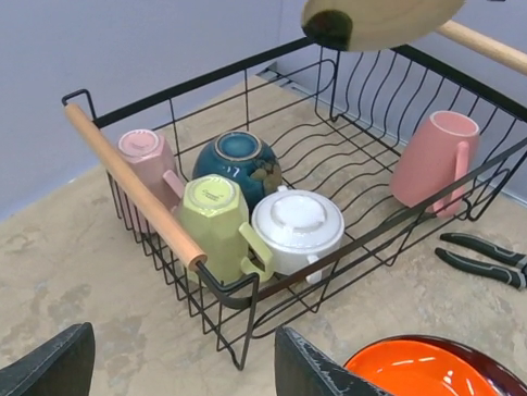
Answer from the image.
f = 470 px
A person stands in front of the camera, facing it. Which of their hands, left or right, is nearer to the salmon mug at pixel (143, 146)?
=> right
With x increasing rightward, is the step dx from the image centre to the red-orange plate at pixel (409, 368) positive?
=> yes
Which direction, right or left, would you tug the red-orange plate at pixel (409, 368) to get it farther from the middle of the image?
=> right
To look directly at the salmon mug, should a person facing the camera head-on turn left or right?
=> right
